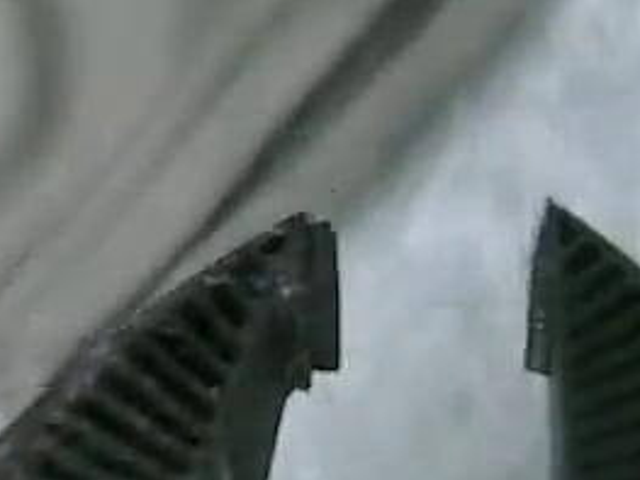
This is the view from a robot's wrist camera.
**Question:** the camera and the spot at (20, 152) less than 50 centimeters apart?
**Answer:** yep

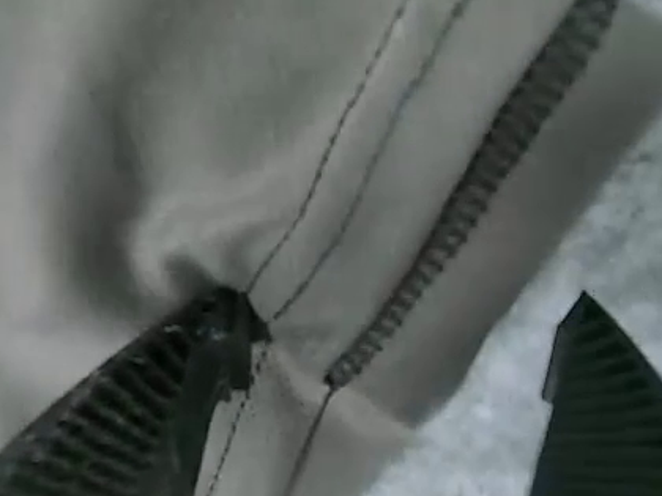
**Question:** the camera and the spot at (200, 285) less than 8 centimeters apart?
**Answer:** nope

